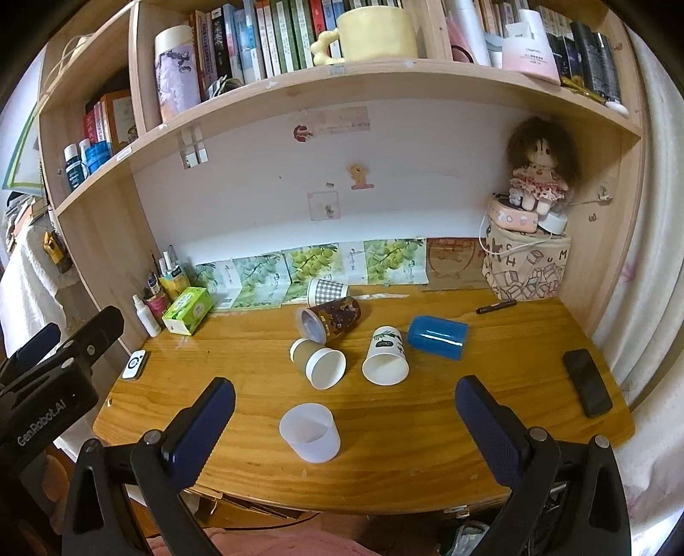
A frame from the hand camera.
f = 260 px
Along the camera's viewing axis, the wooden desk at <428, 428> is 34.4 cm out.
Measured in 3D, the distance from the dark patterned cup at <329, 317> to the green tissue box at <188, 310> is 37.5 cm.
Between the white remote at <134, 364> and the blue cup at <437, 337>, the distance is 70.7 cm.
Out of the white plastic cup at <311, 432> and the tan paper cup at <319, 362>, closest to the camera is the white plastic cup.
